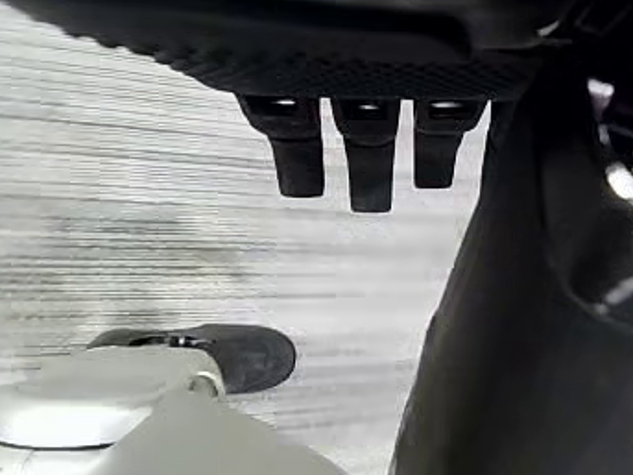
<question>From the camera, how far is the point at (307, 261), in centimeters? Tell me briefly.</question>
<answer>In camera coordinates, the point at (307, 261) has a depth of 64.1 cm.</answer>
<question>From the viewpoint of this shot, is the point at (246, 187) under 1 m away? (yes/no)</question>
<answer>Yes</answer>
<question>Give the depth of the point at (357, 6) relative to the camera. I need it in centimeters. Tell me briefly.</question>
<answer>Looking through the camera, the point at (357, 6) is about 6.0 cm away.</answer>
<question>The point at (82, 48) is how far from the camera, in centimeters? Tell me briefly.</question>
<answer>The point at (82, 48) sits 60.7 cm from the camera.</answer>
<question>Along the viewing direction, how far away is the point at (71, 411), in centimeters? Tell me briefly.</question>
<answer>The point at (71, 411) sits 30.4 cm from the camera.</answer>
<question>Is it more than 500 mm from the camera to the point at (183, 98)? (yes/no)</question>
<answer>Yes</answer>
